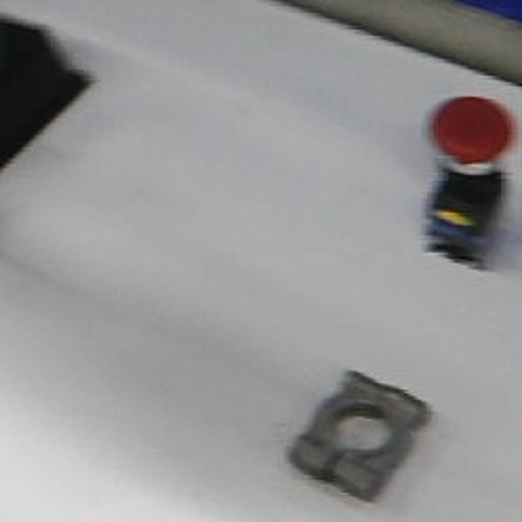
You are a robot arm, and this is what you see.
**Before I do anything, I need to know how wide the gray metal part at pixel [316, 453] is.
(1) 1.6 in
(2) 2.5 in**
1

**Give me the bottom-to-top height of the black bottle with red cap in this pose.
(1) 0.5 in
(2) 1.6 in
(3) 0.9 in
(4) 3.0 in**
4

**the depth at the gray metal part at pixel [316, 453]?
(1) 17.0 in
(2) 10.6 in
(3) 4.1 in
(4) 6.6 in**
1

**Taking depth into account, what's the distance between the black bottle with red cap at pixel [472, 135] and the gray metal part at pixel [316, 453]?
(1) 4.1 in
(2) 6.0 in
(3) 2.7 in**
2

